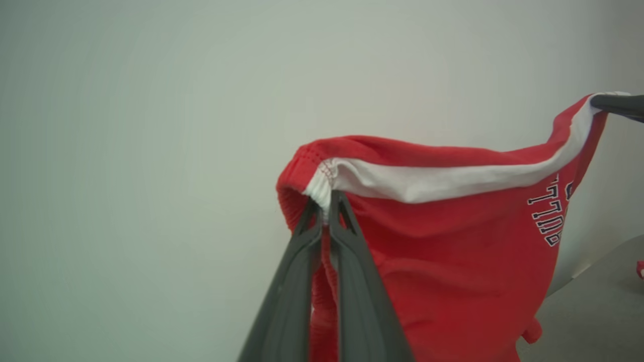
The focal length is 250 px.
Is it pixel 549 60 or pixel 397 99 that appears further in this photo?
pixel 549 60

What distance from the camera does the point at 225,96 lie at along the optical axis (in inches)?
9.33

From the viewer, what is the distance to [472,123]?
344 mm

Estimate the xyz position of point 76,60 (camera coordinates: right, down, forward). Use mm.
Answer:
(-248, -118, 235)

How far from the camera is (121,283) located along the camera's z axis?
0.236 m

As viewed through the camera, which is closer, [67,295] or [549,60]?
[67,295]

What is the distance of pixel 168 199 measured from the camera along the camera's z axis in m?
0.238

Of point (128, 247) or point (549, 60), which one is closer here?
point (128, 247)

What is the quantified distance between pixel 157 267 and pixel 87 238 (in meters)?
0.067

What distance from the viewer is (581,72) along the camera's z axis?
0.408 meters

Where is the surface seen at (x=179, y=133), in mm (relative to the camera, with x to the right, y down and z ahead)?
(-133, -40, 231)

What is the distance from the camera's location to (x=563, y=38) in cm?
38.2

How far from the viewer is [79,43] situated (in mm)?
236

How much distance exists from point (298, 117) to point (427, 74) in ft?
0.587

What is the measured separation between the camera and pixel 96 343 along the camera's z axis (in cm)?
23.7

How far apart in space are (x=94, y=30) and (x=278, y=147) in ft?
0.738

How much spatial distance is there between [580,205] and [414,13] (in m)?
0.569
